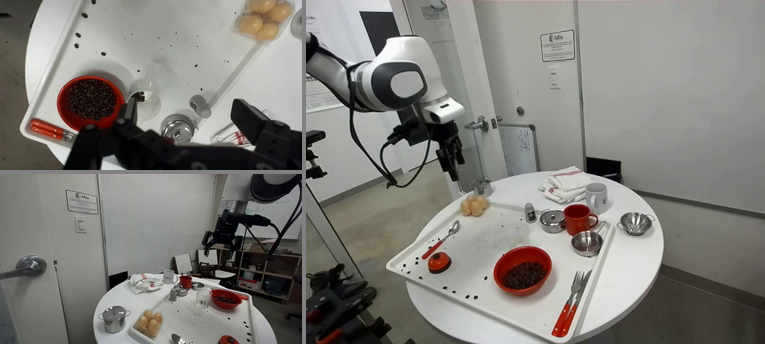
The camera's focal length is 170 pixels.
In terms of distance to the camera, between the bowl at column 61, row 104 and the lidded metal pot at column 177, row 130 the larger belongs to the lidded metal pot.
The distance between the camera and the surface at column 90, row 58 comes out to 435 mm.
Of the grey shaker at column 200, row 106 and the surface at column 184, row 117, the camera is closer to the grey shaker at column 200, row 106.
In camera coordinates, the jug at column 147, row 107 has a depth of 499 mm.
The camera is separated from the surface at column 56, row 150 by 527 mm.
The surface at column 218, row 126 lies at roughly 561 mm from the camera.
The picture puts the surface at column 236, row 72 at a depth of 494 mm.
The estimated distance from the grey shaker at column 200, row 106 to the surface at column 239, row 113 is 313 mm.
